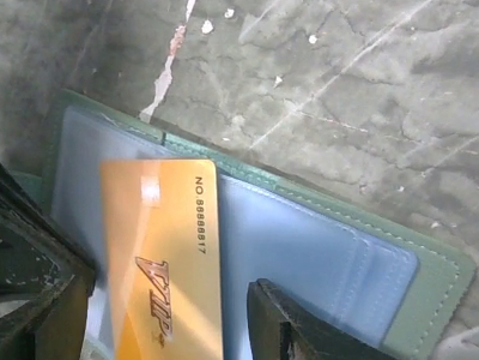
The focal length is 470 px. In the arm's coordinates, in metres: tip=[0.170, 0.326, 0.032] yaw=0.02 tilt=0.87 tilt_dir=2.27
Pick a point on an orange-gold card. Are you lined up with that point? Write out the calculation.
Orange-gold card: at (161, 203)
Going straight down, the gripper lands at: (194, 274)
Offset right in the picture ≈ -0.015 m
Offset up in the picture ≈ 0.022 m
Picture right, in the arm's axes = (cos(yaw), sin(yaw)) = (cos(0.02), sin(0.02)) = (1.000, 0.020)
Picture up, in the arm's axes = (-sin(yaw), cos(yaw)) = (-0.020, 1.000)
Move = offset right * picture right + offset up * picture up = -0.015 * (1.000, 0.020) + 0.022 * (-0.020, 1.000) = (-0.015, 0.022) m
New position = tip + move = (0.170, 0.326) + (-0.015, 0.022) = (0.155, 0.348) m
Distance to move = sqrt((-0.015)^2 + 0.022^2) = 0.027 m
Lined up (within 0.02 m)? 0.027 >= 0.02, so no
